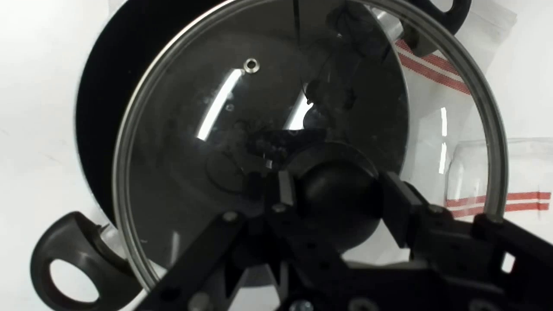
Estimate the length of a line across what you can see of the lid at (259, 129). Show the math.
Real size ≈ 24.9 cm
Endpoints: (114, 160), (485, 82)
Apparent size = √((485 − 114)² + (160 − 82)²) = 379 px
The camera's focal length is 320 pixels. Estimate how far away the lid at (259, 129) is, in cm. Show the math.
Depth = focal length × real size / apparent size = 320 × 24.9 / 379 = 21.0 cm
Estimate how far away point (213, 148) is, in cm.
21.0
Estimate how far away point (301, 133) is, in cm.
21.3
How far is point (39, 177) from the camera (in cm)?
33.4
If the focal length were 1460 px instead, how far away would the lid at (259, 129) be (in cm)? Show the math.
Depth = focal length × real size / apparent size = 1460 × 24.9 / 379 = 95.9 cm
